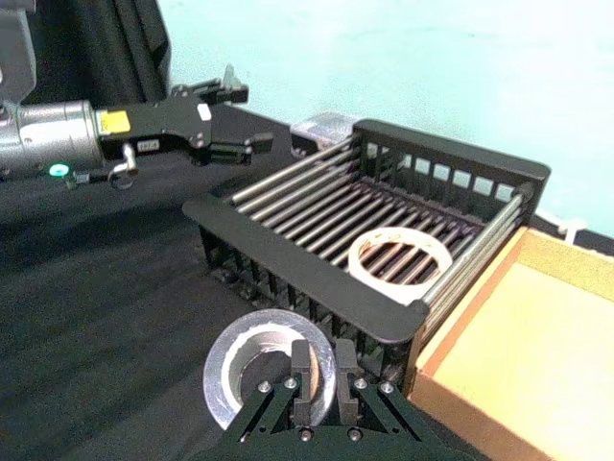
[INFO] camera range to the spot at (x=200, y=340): 31.0 centimetres
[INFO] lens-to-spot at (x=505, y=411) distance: 25.0 centimetres
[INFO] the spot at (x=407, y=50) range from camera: 47.9 centimetres
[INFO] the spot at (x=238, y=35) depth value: 70.1 centimetres
